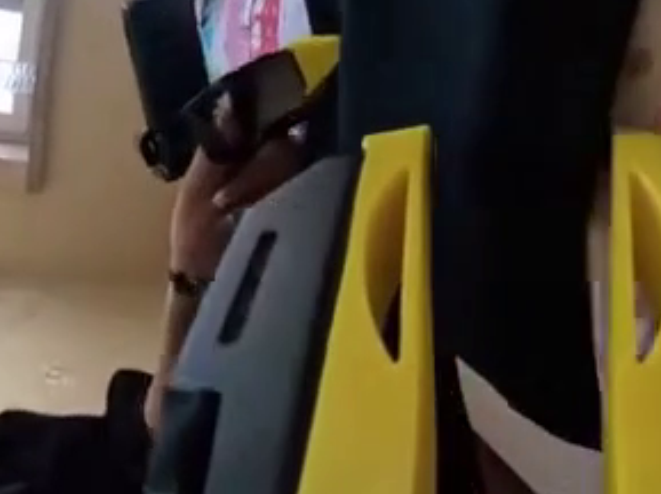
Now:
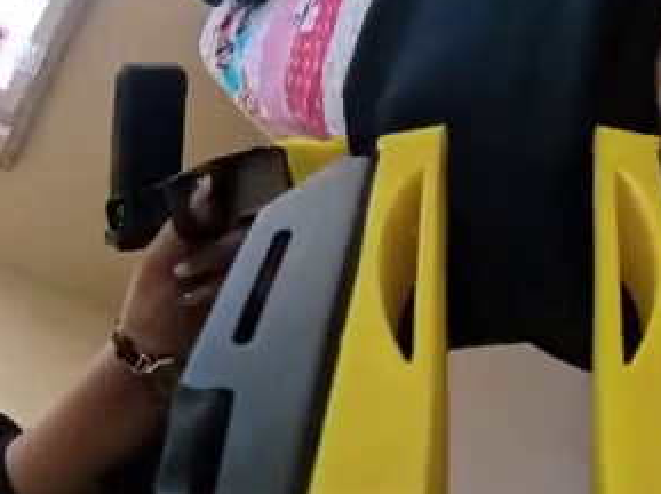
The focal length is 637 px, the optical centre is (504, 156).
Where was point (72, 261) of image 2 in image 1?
[124, 250]
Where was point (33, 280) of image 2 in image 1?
[96, 279]
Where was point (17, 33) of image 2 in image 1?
[2, 59]
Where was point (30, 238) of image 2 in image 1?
[81, 243]
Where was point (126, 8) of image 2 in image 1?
out of view
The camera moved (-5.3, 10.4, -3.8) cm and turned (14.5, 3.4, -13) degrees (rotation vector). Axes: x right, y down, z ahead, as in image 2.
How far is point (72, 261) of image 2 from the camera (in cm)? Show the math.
Same point in image 1: (124, 250)
Lens distortion: too large to triangulate
Estimated depth ≈ 144.3 cm
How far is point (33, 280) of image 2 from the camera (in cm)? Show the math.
Same point in image 1: (96, 279)
Lens distortion: too large to triangulate
Estimated depth ≈ 139.2 cm
